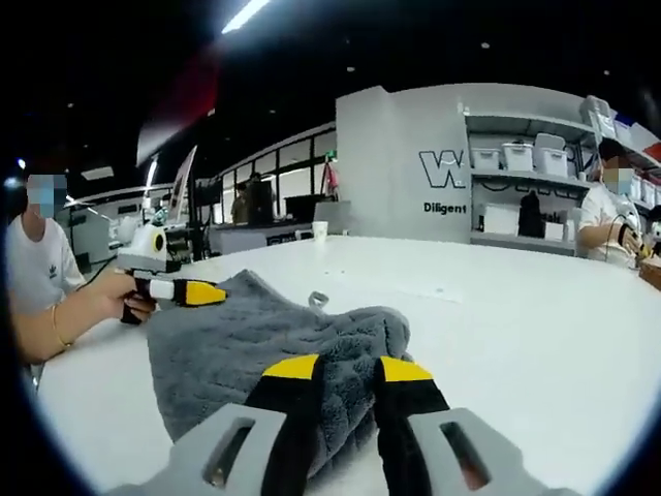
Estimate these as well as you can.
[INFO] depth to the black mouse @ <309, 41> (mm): no black mouse in view
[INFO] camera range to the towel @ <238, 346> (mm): 146
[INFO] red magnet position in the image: no red magnet in this image
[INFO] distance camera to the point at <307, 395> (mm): 70
